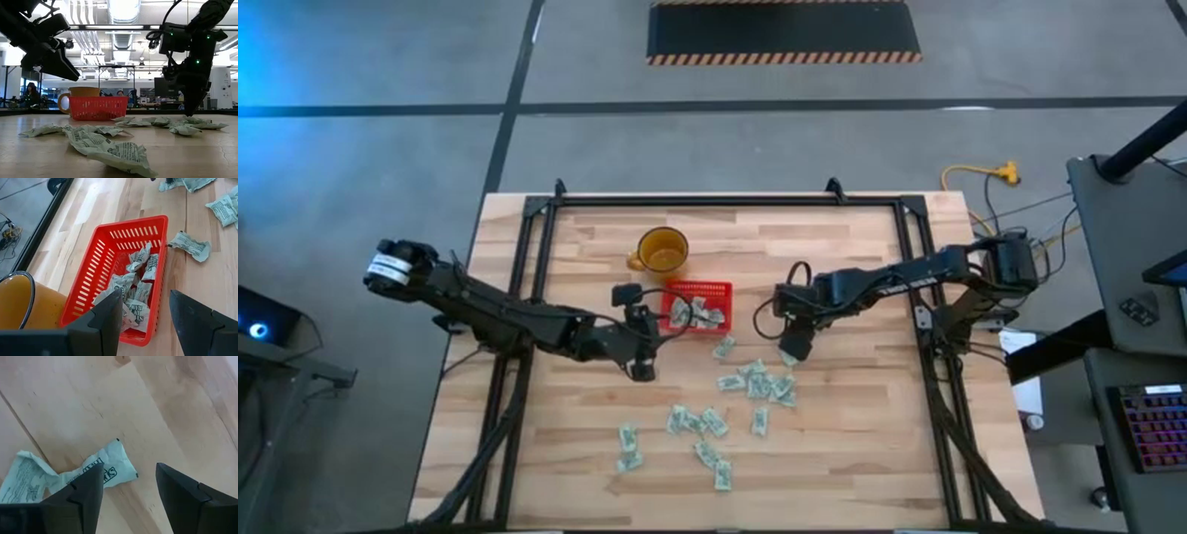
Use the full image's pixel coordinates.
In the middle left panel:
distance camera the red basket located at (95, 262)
240 mm.
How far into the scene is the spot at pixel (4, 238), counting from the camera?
2696 mm.
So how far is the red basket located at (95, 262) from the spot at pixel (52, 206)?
319 mm.
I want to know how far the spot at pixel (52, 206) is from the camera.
467 mm.
